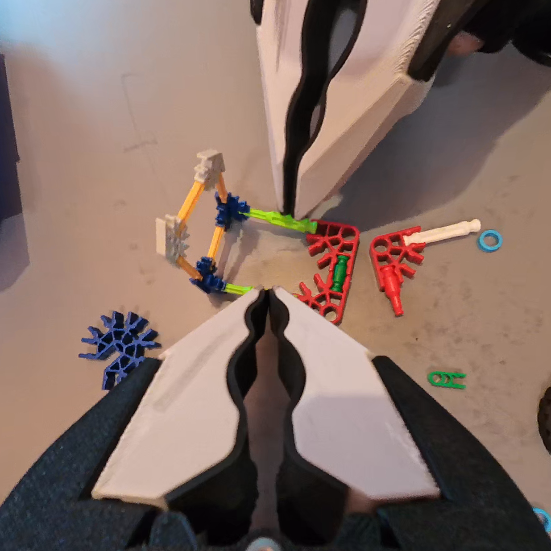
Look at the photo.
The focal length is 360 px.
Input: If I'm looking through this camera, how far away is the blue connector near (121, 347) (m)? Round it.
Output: 0.17 m or so.
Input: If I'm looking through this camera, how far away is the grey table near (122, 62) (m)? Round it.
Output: 0.23 m or so.
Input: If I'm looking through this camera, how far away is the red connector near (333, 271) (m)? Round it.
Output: 0.16 m or so.
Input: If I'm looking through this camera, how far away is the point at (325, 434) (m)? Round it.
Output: 0.07 m or so.
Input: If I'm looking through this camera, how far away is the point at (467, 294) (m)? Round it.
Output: 0.16 m or so.
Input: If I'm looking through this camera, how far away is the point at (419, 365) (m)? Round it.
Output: 0.15 m or so.
